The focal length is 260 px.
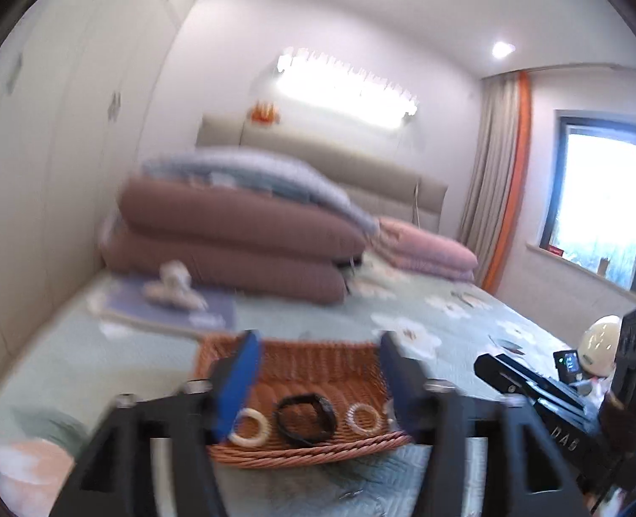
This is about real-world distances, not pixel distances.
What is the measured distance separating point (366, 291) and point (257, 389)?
0.587 metres

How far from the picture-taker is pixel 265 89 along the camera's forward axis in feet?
5.124

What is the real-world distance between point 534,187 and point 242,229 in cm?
224.2

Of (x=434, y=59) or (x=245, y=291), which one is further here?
(x=434, y=59)

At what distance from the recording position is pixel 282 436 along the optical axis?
236 mm

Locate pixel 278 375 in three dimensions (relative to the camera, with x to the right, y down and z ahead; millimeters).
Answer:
(-55, 161, 333)

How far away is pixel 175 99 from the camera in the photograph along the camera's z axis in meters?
1.419

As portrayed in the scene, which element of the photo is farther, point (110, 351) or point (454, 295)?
point (454, 295)

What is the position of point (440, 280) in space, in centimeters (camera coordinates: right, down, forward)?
(66.0, 11.5, 129.5)

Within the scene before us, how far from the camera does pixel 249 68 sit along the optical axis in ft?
4.863

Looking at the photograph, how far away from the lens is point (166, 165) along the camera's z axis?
0.576m

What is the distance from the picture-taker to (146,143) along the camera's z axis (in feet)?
4.771

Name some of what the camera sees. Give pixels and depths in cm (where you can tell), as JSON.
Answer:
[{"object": "black watch", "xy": [304, 416], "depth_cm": 27.3}, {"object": "white bead bracelet", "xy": [250, 428]}, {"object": "blue book", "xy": [212, 313], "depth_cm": 45.2}, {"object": "brown wicker basket", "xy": [305, 359], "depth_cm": 34.9}, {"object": "clear bracelet", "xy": [363, 418]}]

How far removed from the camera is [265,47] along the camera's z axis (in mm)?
1446

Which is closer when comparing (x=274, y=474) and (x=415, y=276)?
(x=274, y=474)

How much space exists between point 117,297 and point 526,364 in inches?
40.55

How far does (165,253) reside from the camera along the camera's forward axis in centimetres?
50.2

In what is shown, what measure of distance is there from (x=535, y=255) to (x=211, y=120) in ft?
8.242
